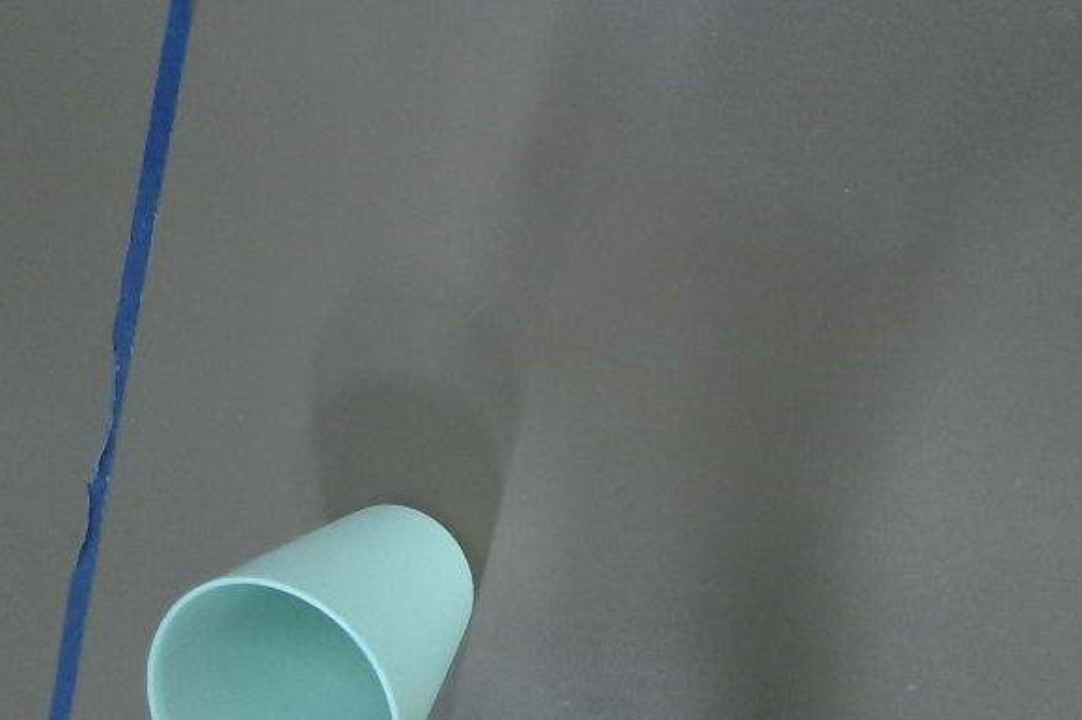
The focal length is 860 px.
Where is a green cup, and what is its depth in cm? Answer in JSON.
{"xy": [323, 644], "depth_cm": 28.6}
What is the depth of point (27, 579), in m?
0.351
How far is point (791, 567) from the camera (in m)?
0.272
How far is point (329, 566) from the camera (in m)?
0.239
